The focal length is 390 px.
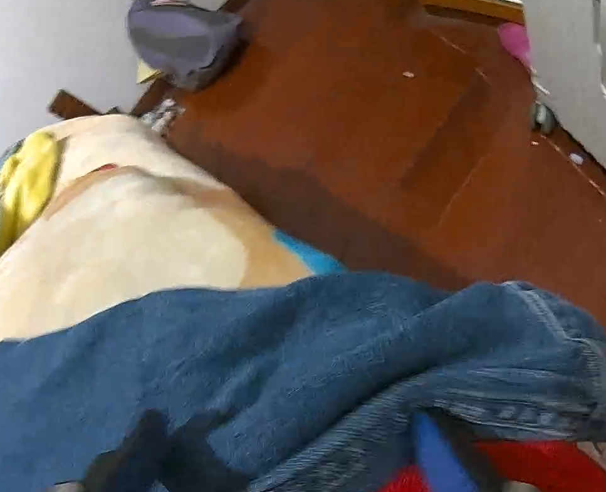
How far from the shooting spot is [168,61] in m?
1.277

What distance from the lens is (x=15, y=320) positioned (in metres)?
0.192

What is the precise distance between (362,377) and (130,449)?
0.065 meters

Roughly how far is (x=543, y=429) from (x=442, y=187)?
2.211 feet

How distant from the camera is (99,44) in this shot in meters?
1.262

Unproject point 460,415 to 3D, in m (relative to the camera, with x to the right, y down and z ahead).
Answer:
(0.045, 0.046, 0.094)

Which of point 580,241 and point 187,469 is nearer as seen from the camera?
point 187,469

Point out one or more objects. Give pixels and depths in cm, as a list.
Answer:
- cream blanket [123, 237]: 21.3 cm
- jacket [286, 362]: 12.2 cm
- grey bag [180, 37]: 121.5 cm

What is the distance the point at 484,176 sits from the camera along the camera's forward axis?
0.671 m

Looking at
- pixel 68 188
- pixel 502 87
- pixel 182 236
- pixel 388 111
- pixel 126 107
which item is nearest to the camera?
pixel 182 236

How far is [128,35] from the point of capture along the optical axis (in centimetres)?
132.2

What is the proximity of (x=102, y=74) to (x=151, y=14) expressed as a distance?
339mm

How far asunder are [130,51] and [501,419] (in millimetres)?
1741

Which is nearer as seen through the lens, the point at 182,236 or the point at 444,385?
the point at 444,385

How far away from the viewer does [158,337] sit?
0.136 meters

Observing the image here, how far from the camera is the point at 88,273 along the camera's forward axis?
0.643ft

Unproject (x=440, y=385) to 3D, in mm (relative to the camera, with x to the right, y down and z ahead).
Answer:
(39, 38, 97)

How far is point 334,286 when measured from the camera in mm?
137
